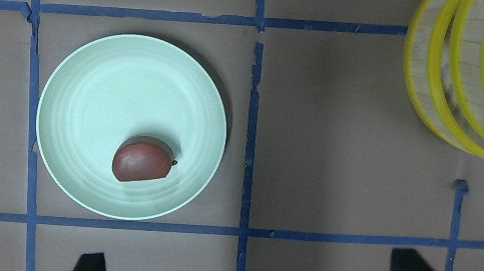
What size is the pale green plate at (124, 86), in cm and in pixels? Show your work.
Actual size ≈ 20.0 cm
Opposite edges: (37, 127), (225, 127)
Size in the image = 225 − 37 = 188 px
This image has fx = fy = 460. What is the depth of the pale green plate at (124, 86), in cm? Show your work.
Depth = focal length × actual size / size in the image = 460 × 20.0 / 188 = 48.9 cm
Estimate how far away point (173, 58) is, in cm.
49.6
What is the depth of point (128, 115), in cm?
51.2
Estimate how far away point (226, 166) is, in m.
0.53
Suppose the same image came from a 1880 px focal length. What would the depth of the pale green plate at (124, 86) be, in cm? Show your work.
Depth = focal length × actual size / size in the image = 1880 × 20.0 / 188 = 200.0 cm
